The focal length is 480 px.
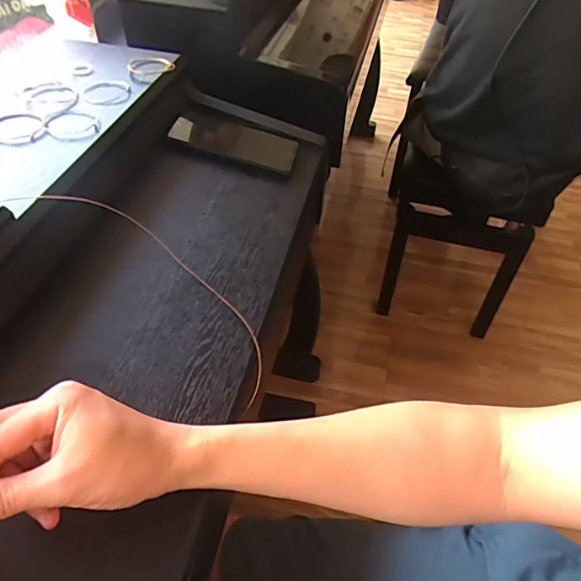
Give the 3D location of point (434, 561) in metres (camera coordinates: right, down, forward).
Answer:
(0.136, 0.255, 0.454)

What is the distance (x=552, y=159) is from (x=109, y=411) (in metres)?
1.00

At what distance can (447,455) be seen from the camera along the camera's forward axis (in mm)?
328

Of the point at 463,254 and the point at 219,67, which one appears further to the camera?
the point at 463,254

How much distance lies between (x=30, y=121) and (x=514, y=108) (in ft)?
2.73

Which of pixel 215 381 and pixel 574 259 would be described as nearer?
pixel 215 381

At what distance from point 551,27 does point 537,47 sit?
1.35 inches

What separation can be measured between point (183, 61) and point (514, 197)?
2.483 ft

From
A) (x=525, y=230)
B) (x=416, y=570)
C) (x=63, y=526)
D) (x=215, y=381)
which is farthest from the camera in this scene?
(x=525, y=230)

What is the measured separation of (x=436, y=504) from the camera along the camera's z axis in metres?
0.34

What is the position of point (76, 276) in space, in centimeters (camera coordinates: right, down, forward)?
(-18.8, -1.2, 42.2)

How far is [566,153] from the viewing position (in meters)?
0.97

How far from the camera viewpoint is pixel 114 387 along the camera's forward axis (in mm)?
379

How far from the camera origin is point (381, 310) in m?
1.59

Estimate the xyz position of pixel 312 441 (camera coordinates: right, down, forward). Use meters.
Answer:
(0.015, 0.102, 0.325)

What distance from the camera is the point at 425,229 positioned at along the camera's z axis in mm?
1285

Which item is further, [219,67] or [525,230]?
[525,230]

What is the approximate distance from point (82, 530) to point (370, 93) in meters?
2.66

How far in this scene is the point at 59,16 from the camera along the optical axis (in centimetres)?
89.1

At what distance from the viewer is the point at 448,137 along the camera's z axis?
1.02 m

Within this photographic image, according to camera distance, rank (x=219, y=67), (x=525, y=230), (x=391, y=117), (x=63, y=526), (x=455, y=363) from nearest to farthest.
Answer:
1. (x=63, y=526)
2. (x=219, y=67)
3. (x=525, y=230)
4. (x=455, y=363)
5. (x=391, y=117)

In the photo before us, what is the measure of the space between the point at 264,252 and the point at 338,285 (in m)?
1.15

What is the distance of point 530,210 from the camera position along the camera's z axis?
109.2cm
